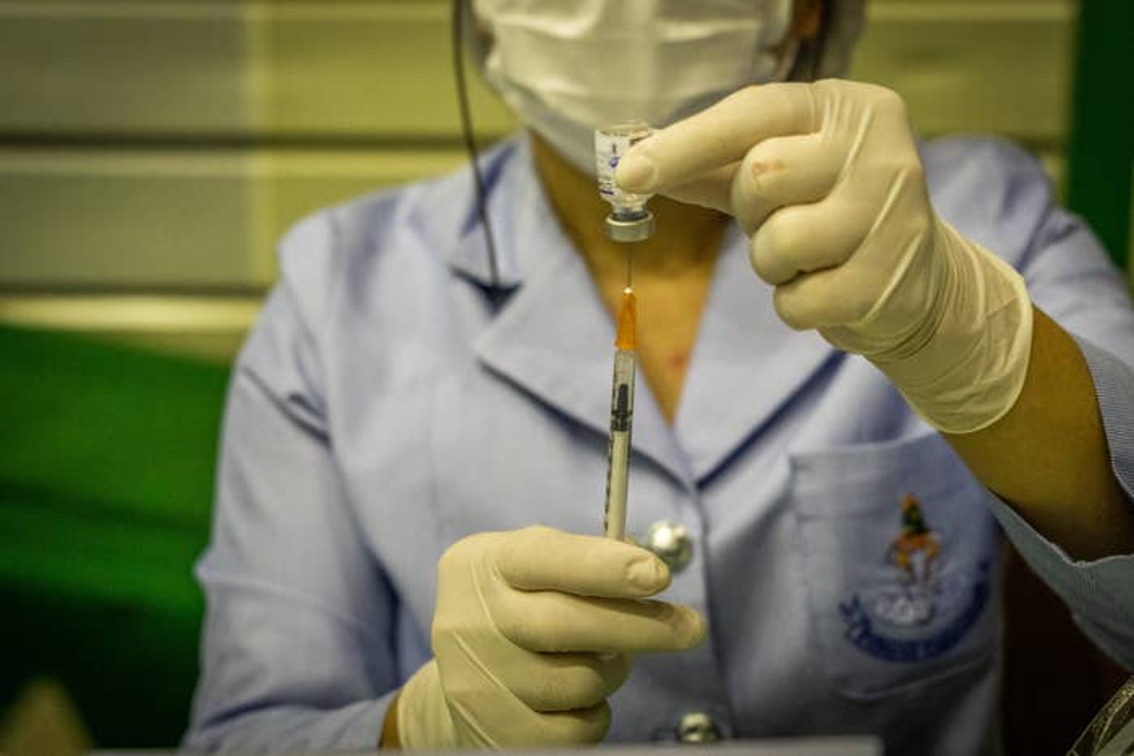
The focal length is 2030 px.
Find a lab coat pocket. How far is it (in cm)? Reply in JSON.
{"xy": [895, 564], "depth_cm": 86.2}
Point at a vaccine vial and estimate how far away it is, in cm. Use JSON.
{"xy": [619, 199], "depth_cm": 70.9}
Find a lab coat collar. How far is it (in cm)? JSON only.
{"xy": [582, 335], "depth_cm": 90.7}
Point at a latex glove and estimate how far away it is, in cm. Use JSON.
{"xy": [854, 238], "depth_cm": 70.9}
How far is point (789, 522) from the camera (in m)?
0.871
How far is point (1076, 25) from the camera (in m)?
1.210
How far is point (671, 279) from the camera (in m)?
0.943
